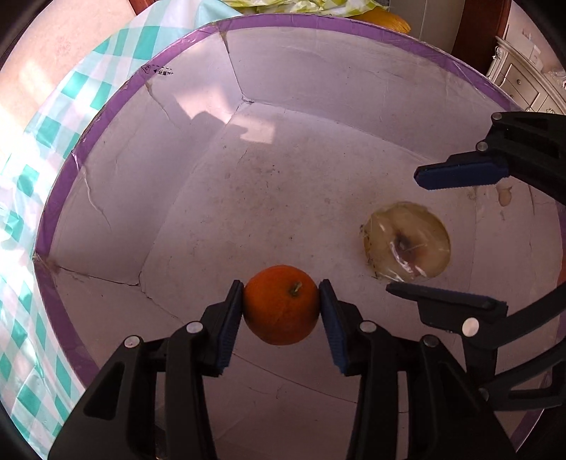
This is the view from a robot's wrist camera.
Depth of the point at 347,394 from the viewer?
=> 5.0 in
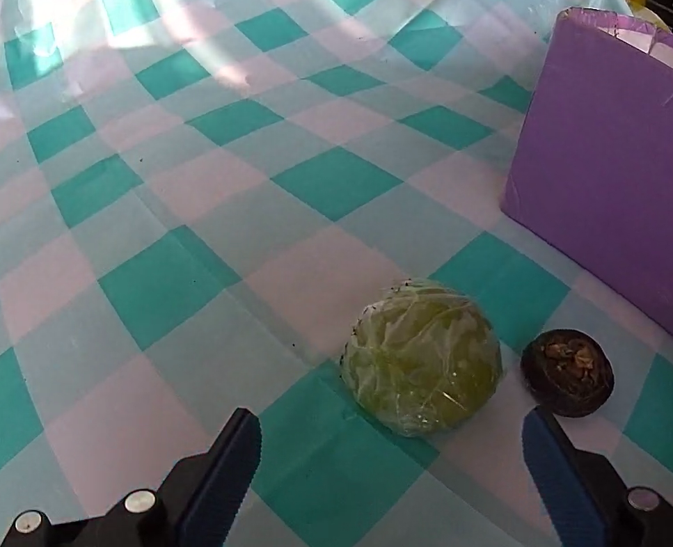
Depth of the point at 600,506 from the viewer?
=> 2.4 in
